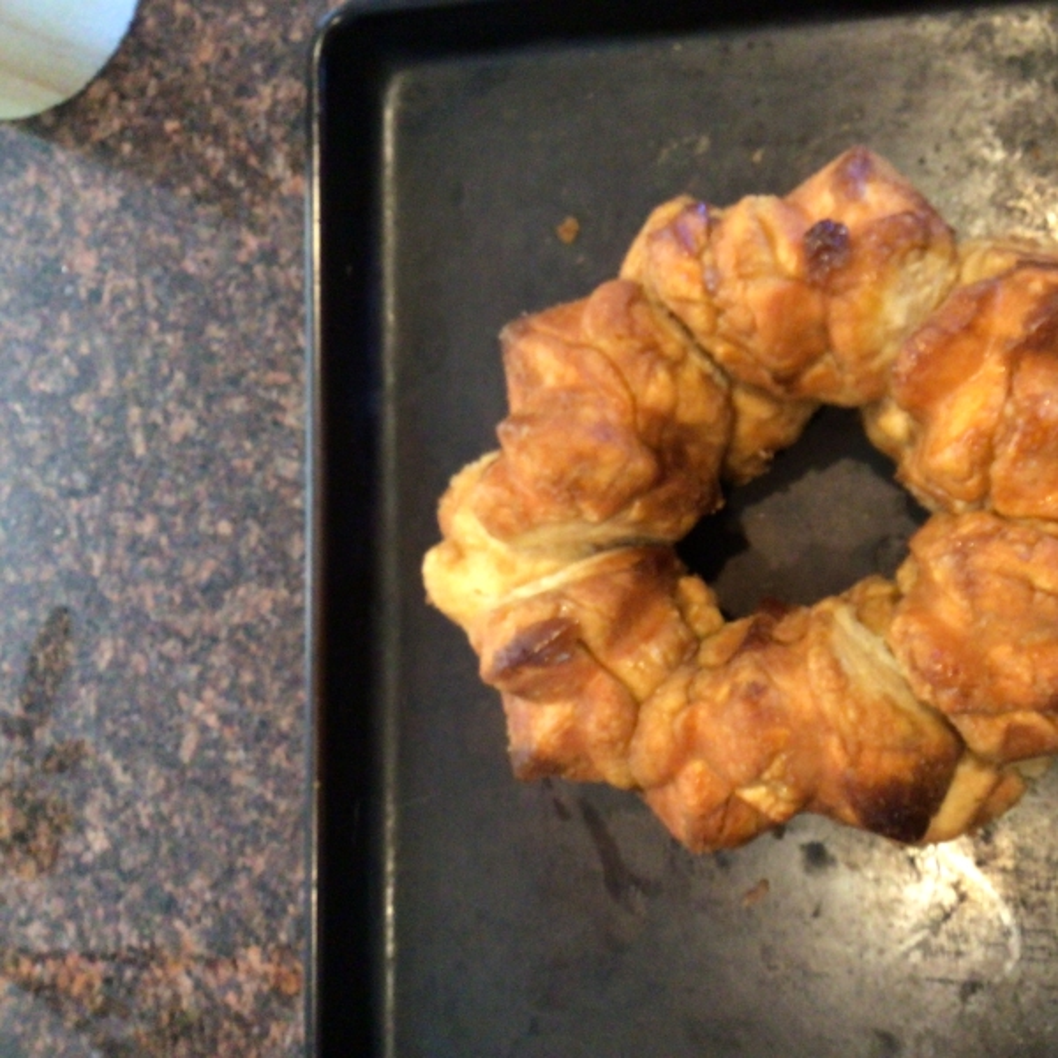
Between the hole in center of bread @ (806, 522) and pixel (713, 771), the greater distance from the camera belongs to the hole in center of bread @ (806, 522).
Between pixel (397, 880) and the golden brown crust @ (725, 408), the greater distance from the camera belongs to pixel (397, 880).
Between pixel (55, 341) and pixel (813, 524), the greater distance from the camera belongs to pixel (55, 341).
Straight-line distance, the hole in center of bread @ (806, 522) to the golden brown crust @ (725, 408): 7.7 centimetres.
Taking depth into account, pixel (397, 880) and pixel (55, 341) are 29.1 centimetres apart.
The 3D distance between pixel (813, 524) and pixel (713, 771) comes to 12.7 centimetres.
